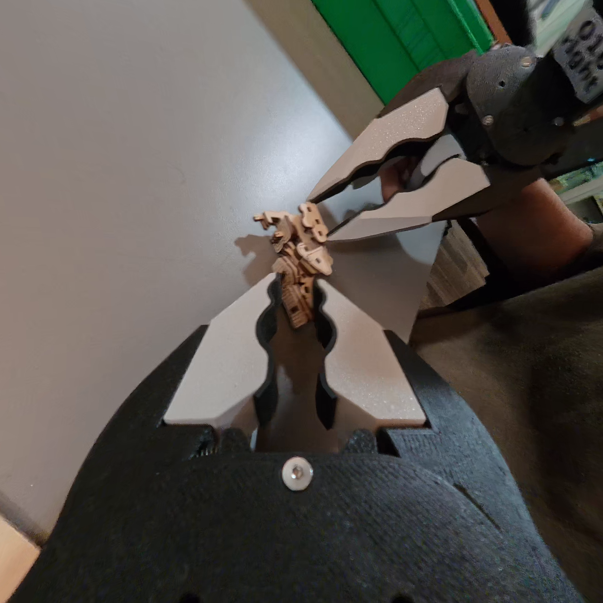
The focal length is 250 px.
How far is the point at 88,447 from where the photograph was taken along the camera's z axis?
96mm

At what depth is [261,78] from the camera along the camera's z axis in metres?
0.215

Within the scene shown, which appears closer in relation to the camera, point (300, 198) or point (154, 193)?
point (154, 193)

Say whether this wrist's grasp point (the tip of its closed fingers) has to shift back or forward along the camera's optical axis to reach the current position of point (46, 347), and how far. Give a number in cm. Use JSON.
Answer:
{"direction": "back", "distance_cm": 5.6}

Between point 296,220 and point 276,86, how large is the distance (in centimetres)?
15.8

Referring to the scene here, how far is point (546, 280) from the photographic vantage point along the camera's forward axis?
29.4cm

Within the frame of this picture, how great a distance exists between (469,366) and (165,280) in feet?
0.806

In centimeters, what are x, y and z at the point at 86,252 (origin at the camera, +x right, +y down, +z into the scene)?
(-9.6, -2.2, 11.3)

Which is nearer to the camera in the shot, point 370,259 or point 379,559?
point 379,559

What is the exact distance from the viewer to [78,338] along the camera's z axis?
0.103 m

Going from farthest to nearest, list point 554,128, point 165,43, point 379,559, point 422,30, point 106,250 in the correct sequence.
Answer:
point 422,30, point 165,43, point 554,128, point 106,250, point 379,559

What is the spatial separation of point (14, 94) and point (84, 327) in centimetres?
11.1

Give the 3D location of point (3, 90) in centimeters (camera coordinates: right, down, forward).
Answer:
(-13.2, -9.3, 11.2)

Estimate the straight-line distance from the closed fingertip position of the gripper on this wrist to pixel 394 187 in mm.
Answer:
128

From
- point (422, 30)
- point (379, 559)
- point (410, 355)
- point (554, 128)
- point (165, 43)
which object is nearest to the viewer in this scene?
point (379, 559)

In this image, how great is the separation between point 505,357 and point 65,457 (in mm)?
292

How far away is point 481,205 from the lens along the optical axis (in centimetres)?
15.4

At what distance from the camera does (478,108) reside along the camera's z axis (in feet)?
0.489

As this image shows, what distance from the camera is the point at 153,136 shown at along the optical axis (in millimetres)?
146

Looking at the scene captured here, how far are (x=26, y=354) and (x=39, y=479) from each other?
44 millimetres

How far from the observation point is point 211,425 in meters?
0.063

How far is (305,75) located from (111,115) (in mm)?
205

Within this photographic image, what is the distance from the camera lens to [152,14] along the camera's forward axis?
16.9 cm

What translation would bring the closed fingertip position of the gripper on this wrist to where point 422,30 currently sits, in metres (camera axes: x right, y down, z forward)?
(0.133, -0.283, 0.125)

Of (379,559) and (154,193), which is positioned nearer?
(379,559)

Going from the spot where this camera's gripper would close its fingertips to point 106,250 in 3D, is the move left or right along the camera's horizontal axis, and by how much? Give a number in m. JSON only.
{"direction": "left", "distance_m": 0.090}

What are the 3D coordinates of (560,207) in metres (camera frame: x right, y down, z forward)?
(0.257, -0.094, 0.251)
